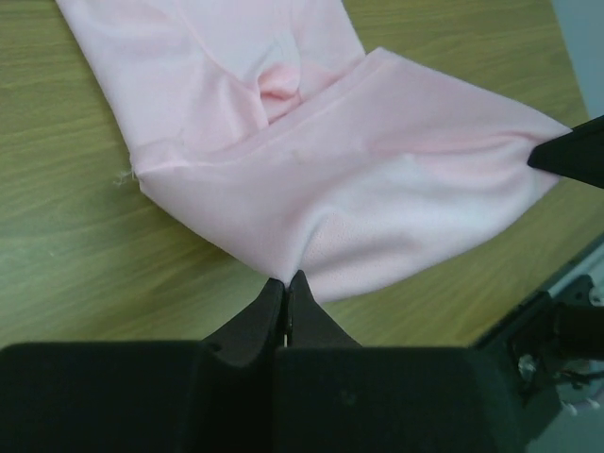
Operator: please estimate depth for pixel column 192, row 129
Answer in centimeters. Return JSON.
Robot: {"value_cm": 25.8}
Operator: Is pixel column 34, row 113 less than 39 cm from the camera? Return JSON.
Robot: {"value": true}
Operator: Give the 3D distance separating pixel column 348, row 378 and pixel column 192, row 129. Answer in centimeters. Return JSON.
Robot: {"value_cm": 25.5}
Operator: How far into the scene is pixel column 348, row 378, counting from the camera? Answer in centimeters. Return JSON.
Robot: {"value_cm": 3.1}
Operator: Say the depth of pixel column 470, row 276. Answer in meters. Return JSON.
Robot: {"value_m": 0.395}
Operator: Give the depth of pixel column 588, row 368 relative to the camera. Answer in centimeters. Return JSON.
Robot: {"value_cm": 45.3}
